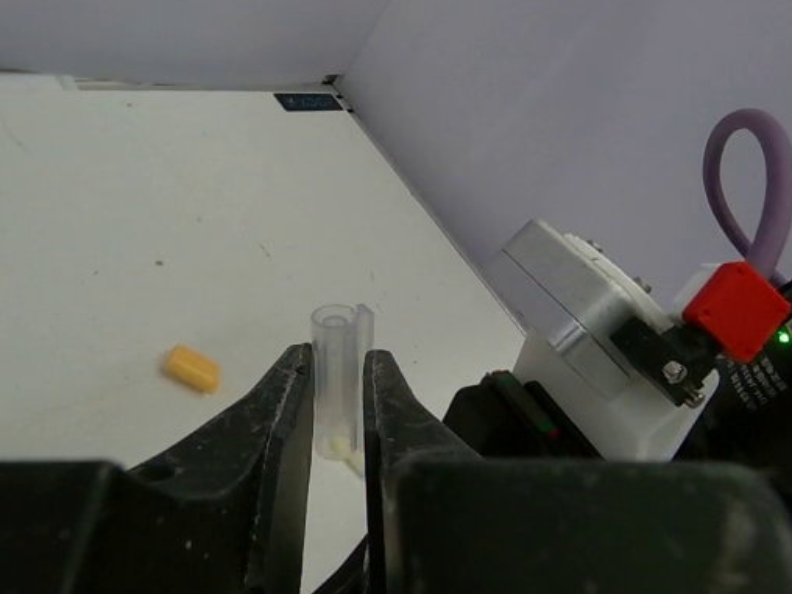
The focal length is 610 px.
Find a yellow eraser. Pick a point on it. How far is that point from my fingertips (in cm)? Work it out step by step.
Where the fingertips would meet: pixel (340, 363), depth ≈ 14.9 cm
Yellow eraser: pixel (184, 365), depth ≈ 46.9 cm
Forward = object depth − fingertip depth = 46.9 − 14.9 = 32.0 cm
Right of the fingertips ≈ -13.1 cm
Down from the fingertips ≈ 3.8 cm
Straight-line distance = √(forward² + right² + down²) = √(32.0² + (-13.1)² + 3.8²) = 34.8 cm
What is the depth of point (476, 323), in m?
0.721
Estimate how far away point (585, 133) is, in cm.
71.1
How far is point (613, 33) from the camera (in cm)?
66.7
